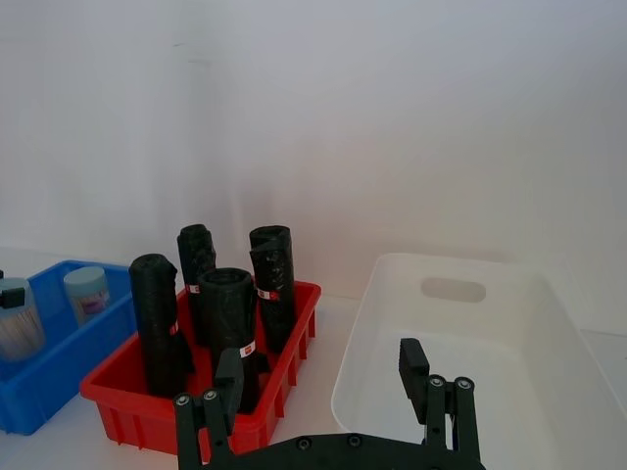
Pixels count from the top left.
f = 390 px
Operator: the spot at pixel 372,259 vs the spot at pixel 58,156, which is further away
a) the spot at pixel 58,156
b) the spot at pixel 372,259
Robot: a
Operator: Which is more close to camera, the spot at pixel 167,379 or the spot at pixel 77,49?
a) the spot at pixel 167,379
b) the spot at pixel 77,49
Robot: a
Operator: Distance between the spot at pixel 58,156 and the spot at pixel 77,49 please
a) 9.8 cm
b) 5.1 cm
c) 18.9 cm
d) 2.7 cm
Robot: c
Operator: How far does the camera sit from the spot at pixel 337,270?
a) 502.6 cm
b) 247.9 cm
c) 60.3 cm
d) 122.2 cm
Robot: c
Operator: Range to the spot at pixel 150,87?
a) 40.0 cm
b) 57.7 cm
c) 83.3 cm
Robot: b
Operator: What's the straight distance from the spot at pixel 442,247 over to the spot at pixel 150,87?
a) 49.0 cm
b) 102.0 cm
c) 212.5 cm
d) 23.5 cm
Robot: a
